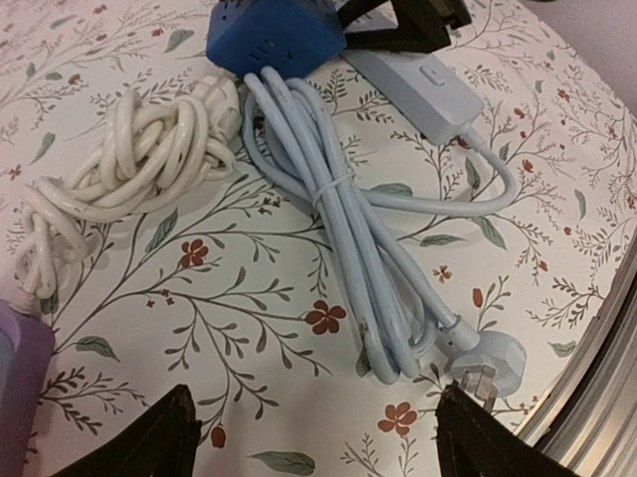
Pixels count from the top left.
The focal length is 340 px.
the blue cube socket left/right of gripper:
Left.
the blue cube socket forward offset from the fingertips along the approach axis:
127 mm.
